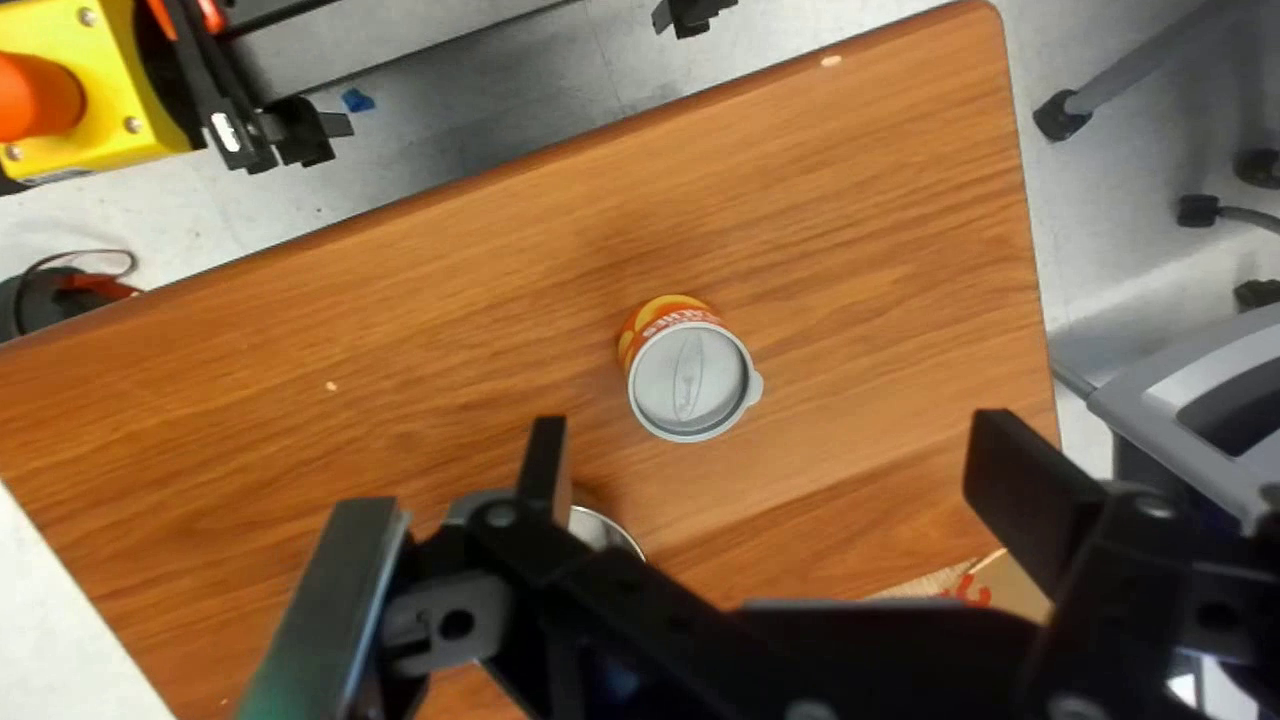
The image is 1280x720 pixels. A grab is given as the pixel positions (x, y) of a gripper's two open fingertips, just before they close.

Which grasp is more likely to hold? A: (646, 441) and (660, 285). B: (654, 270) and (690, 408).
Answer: A

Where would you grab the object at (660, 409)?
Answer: [[611, 397], [751, 327]]

